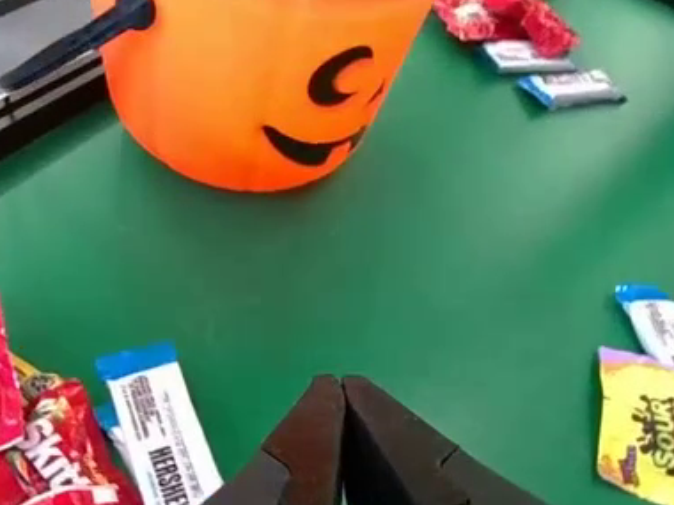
(1) Where do I need to move, side to side and up and down, to be pointing at the orange bucket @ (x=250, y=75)?
Solution: Left 1.1 inches and up 2.5 inches.
(2) how much further forward from fingertips to the orange bucket
Solution: 6.0 inches.
